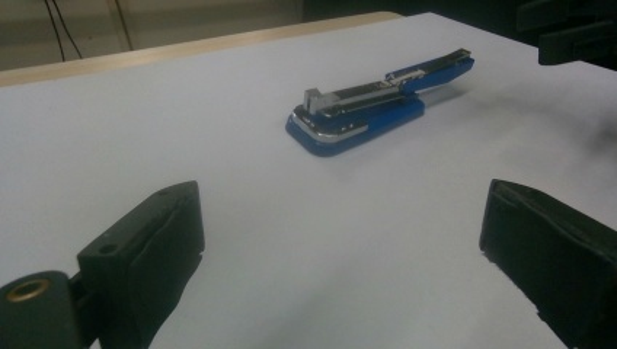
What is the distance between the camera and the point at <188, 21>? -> 139.2 centimetres
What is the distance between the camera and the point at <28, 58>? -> 108.0 centimetres
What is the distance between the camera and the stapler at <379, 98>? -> 27.6 centimetres
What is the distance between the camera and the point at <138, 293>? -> 6.3 centimetres
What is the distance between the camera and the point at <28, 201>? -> 19.5 centimetres
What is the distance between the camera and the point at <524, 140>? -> 28.8 centimetres
